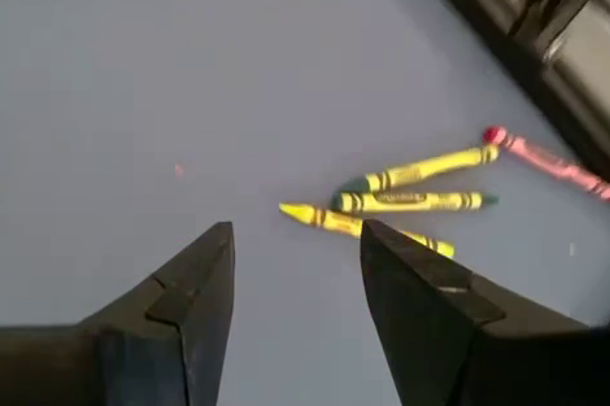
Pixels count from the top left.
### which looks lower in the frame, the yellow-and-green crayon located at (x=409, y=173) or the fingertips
the fingertips

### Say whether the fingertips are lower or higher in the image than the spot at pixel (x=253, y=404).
higher

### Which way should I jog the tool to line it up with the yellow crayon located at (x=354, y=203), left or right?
right

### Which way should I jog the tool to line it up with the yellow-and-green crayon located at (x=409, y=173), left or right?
right

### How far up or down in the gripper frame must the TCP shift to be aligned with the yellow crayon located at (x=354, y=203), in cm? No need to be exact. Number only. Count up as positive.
-3

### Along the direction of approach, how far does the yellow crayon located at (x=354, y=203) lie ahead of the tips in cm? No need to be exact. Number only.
9

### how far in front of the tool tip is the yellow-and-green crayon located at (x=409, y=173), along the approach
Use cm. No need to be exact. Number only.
10

